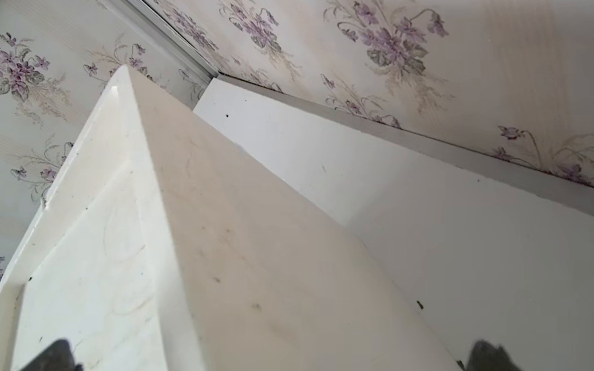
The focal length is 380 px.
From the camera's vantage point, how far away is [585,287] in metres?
0.29

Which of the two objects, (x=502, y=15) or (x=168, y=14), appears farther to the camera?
(x=168, y=14)

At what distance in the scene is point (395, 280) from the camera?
37.5 cm

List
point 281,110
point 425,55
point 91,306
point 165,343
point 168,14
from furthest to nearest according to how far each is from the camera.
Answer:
point 168,14 > point 281,110 > point 425,55 > point 91,306 > point 165,343

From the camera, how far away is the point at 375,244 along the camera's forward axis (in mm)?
401

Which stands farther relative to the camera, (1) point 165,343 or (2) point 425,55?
(2) point 425,55

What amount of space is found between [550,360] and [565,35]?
0.20 metres

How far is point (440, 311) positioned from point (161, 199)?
0.28 metres

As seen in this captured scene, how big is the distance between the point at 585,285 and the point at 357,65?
9.87 inches

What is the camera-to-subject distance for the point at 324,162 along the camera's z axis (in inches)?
19.08

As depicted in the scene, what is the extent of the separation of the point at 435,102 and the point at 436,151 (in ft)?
0.20

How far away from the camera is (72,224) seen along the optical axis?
10.46 inches

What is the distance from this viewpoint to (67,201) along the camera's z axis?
10.09 inches

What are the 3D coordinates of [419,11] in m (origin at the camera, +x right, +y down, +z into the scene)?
(0.088, -0.119, 0.278)

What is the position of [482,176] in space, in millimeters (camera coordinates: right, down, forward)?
(166, -9, 366)

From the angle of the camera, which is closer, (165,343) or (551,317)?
(165,343)

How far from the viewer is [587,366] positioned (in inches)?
10.95

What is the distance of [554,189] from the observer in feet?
1.12

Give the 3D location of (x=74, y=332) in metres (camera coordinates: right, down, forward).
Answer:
(-0.127, 0.077, 0.217)

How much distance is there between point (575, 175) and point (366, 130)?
0.20 metres

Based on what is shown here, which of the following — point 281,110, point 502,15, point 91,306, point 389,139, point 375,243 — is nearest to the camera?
point 91,306

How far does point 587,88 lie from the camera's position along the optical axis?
253 mm

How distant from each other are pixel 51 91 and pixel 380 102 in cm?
58.5
